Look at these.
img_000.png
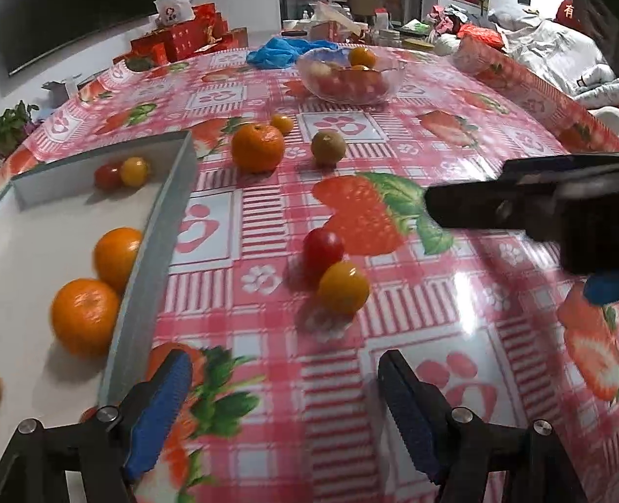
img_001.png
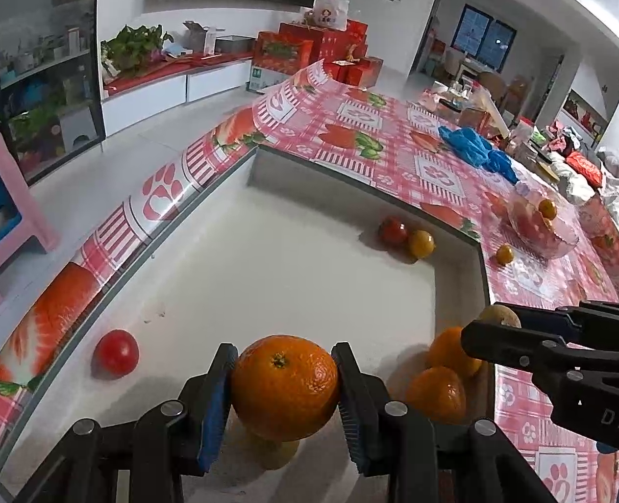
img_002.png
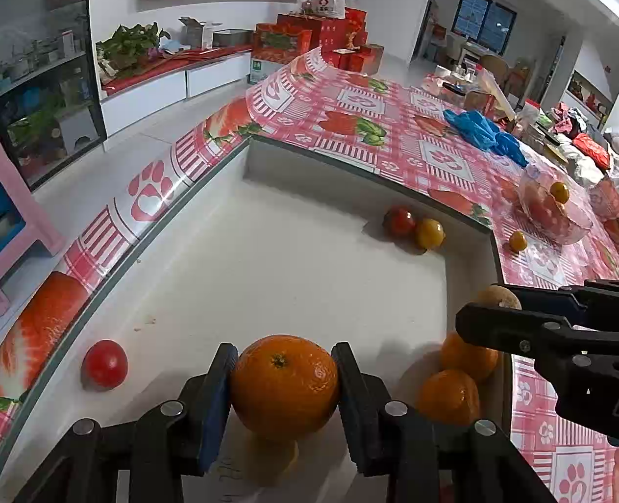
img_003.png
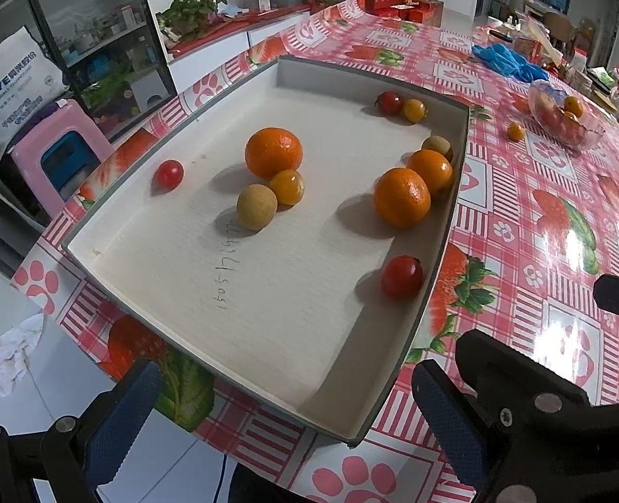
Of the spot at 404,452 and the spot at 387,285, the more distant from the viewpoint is the spot at 387,285.
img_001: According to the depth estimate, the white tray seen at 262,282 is 19.3 cm from the camera.
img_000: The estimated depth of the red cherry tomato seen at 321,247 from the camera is 14.6 cm.
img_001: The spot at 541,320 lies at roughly 12.5 cm from the camera.
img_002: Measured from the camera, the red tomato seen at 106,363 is 10.9 cm away.
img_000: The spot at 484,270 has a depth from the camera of 15.9 cm.
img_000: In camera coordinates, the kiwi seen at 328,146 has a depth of 20.9 cm.
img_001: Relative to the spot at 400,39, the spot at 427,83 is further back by 72.7 cm.
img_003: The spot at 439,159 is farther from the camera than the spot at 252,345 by 3.7 cm.
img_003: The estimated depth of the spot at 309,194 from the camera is 21.2 cm.
